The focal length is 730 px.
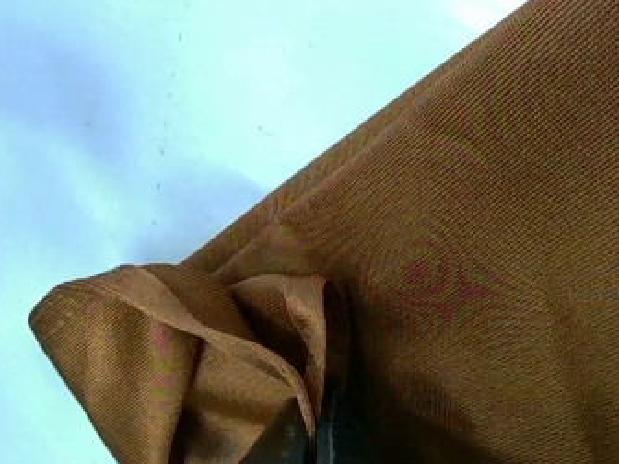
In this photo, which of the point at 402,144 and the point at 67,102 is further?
the point at 67,102

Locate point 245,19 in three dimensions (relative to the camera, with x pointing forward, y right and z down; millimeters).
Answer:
(161, -13, -44)

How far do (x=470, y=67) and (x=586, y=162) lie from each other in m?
0.02

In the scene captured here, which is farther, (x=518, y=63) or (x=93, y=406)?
(x=93, y=406)

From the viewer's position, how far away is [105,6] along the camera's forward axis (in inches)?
7.55

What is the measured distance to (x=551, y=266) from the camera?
113mm

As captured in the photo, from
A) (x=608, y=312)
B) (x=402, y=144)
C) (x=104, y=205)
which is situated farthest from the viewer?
(x=104, y=205)

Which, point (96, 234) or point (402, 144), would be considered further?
point (96, 234)

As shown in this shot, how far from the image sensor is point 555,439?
0.369 feet

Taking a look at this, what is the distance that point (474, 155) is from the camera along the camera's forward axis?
0.389 ft

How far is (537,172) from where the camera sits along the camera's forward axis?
0.11 meters

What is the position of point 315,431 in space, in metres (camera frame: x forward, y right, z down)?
(0.118, 0.001, 0.033)

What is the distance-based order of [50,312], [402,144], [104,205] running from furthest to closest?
[104,205]
[50,312]
[402,144]

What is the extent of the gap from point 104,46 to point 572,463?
15.0 cm

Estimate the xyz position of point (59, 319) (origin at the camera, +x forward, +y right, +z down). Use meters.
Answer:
(0.150, -0.051, 0.018)

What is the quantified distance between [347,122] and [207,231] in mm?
47

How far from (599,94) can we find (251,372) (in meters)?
0.08

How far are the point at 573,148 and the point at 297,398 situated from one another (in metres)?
0.06

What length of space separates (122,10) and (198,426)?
0.339 feet

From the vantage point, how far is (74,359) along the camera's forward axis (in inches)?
6.05

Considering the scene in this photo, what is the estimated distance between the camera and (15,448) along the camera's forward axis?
23.9cm

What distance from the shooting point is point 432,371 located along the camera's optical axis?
0.13 meters

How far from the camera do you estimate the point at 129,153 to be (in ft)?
0.62
